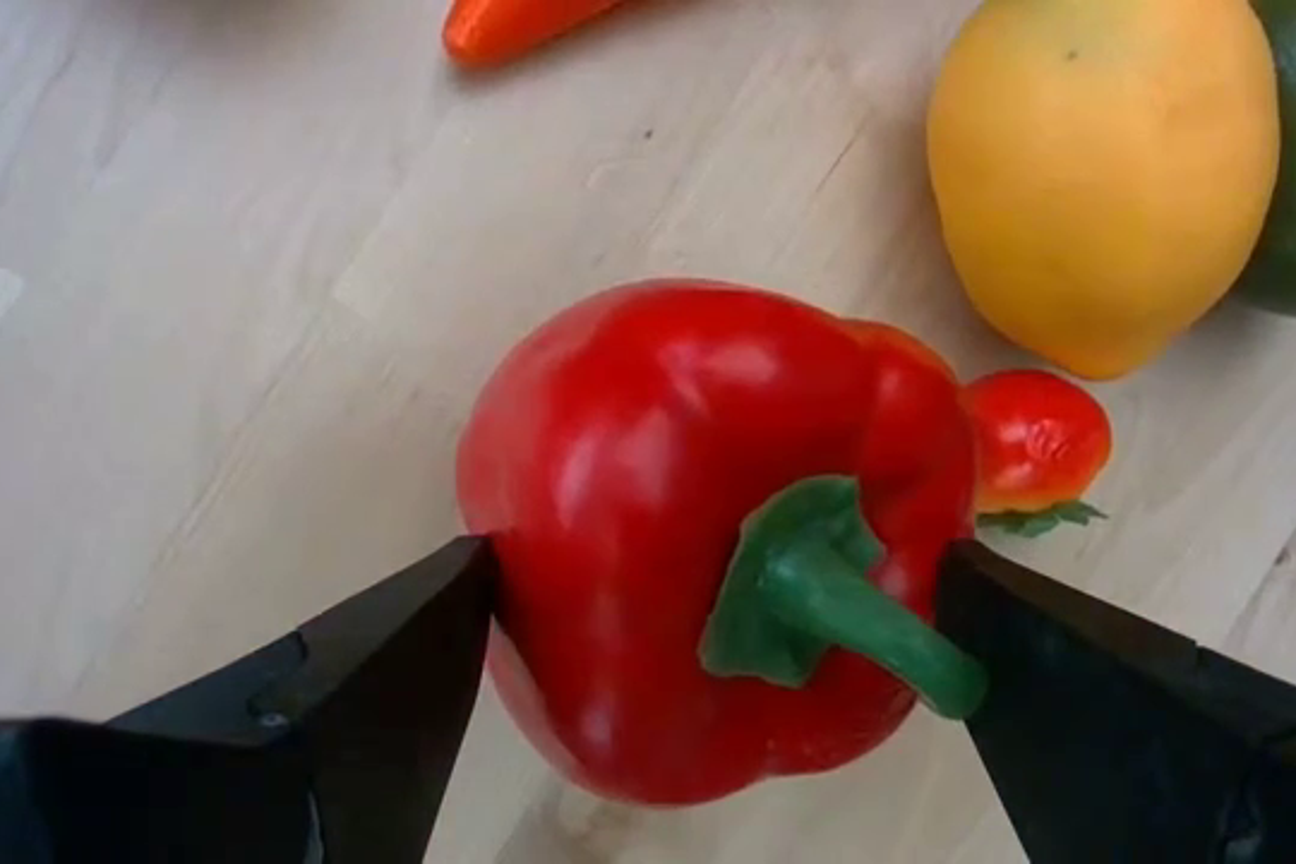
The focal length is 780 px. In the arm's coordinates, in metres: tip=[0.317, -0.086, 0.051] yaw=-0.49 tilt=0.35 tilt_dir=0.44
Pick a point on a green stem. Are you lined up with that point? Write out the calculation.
Green stem: at (817, 589)
Where the gripper would land: (688, 574)
Gap right in the image: about 0.009 m
Gap up in the image: about 0.002 m
Image right, in the arm's axes = (cos(yaw), sin(yaw)) = (cos(-0.49), sin(-0.49)) = (0.882, -0.471)
Image up, in the arm's axes = (-sin(yaw), cos(yaw)) = (0.471, 0.882)
Move = gap right * image right + gap up * image up = 0.009 * (0.882, -0.471) + 0.002 * (0.471, 0.882) = (0.009, -0.002) m
New position = tip + move = (0.317, -0.086) + (0.009, -0.002) = (0.326, -0.088) m
Distance to move = sqrt(0.009^2 + (-0.002)^2) = 0.009 m
Lined up (within 0.02 m)? 0.009 < 0.02, so yes
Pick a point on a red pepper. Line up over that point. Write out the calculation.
Red pepper: at (709, 529)
Where the gripper would land: (688, 574)
Gap right in the image: about -0.002 m
Gap up in the image: about 0.009 m
Image right, in the arm's axes = (cos(yaw), sin(yaw)) = (cos(-0.49), sin(-0.49)) = (0.882, -0.471)
Image up, in the arm's axes = (-sin(yaw), cos(yaw)) = (0.471, 0.882)
Move = gap right * image right + gap up * image up = -0.002 * (0.882, -0.471) + 0.009 * (0.471, 0.882) = (0.002, 0.009) m
New position = tip + move = (0.317, -0.086) + (0.002, 0.009) = (0.319, -0.077) m
Distance to move = sqrt(0.002^2 + 0.009^2) = 0.009 m
Lined up before the move (within 0.02 m)? 0.009 < 0.02, so yes
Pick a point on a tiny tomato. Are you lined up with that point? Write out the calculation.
Tiny tomato: at (1035, 438)
Where the gripper would land: (688, 574)
Gap right in the image: about 0.082 m
Gap up in the image: about 0.016 m
Image right, in the arm's axes = (cos(yaw), sin(yaw)) = (cos(-0.49), sin(-0.49)) = (0.882, -0.471)
Image up, in the arm's axes = (-sin(yaw), cos(yaw)) = (0.471, 0.882)
Move = gap right * image right + gap up * image up = 0.082 * (0.882, -0.471) + 0.016 * (0.471, 0.882) = (0.080, -0.025) m
New position = tip + move = (0.317, -0.086) + (0.080, -0.025) = (0.397, -0.111) m
Distance to move = sqrt(0.080^2 + (-0.025)^2) = 0.084 m
Lined up (within 0.02 m)? 0.084 >= 0.02, so no
